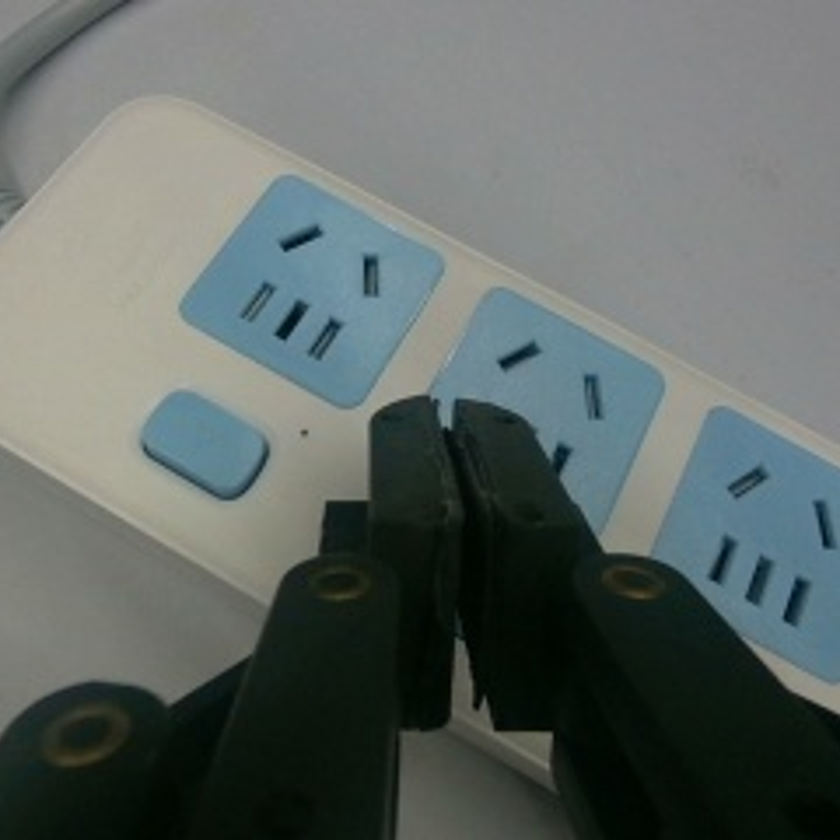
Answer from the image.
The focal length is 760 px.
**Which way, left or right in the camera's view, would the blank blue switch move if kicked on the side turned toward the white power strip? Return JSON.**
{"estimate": "left"}

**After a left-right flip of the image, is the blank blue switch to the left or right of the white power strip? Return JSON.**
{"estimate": "right"}

